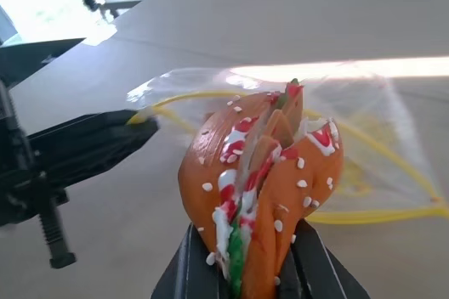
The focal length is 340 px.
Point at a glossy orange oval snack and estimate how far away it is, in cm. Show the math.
Position in the image: (260, 166)
Endpoints: (178, 180), (294, 227)
Apparent size = sqrt((294 - 178)^2 + (227 - 180)^2) = 125 px
True size: about 2.9 cm
Distance from the camera = focal length * true size / apparent size = 340 * 2.9 / 125 = 7.9 cm
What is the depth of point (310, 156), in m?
0.077
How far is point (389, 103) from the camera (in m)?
0.250
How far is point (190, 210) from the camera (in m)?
0.073
